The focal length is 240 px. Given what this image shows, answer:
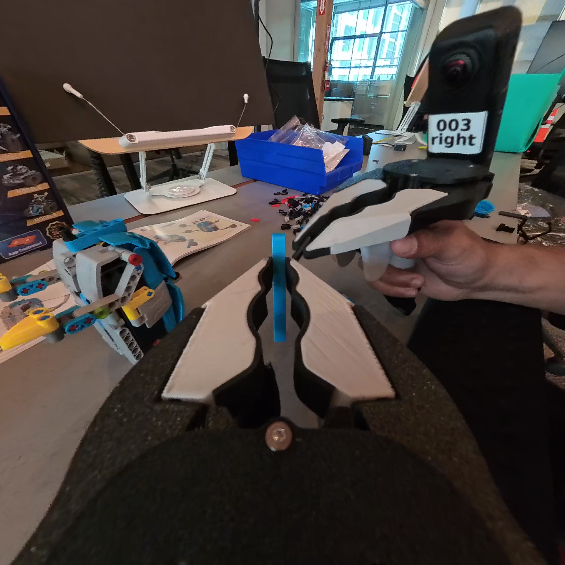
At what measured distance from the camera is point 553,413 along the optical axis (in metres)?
0.237

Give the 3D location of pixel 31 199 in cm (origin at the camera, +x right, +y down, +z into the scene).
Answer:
(-35.8, -11.8, 33.8)

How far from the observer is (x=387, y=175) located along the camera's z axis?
0.634 ft

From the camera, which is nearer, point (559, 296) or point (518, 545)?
point (518, 545)

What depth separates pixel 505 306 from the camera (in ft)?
0.837

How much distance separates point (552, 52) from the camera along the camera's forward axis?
3.894 metres

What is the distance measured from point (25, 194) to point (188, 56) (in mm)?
351

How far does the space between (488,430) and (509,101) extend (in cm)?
137.5

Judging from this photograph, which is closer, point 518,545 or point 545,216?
point 518,545

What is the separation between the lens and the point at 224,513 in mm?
41

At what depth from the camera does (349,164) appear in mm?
609

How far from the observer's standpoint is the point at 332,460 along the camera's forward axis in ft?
0.157

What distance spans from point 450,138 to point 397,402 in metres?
0.214

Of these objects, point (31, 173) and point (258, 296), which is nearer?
point (258, 296)

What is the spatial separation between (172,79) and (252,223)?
27.9 cm

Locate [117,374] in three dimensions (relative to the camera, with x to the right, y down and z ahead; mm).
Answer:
(-146, 82, 211)

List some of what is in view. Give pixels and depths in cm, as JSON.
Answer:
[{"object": "grey table", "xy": [61, 413], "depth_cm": 18.5}, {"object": "thin blue beam", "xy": [279, 305], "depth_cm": 15.1}, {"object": "blue bin", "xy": [293, 165], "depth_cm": 56.6}]

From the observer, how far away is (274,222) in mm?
458
